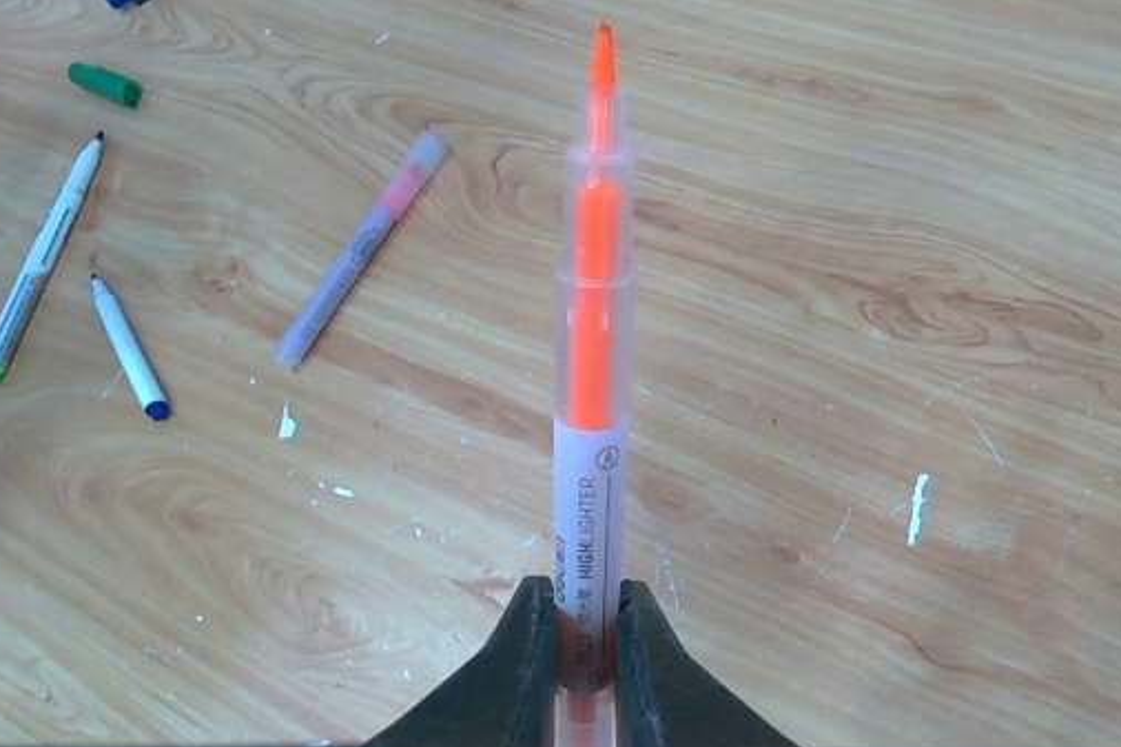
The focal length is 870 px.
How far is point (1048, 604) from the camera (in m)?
0.284
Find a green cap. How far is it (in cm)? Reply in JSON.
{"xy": [94, 78], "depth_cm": 42.4}
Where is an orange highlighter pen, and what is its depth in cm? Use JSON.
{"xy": [594, 335], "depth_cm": 10.3}
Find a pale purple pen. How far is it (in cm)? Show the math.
Position in the image: (428, 151)
Endpoints: (284, 364), (438, 137)
Span in pixels = √((438 - 284)² + (364 - 137)²) = 274 px
True span ≈ 11.9 cm
Distance from the camera = focal length · true span / span in pixels = 870 · 11.9 / 274 = 37.8 cm
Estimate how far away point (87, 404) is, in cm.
38.8
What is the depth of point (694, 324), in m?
0.335
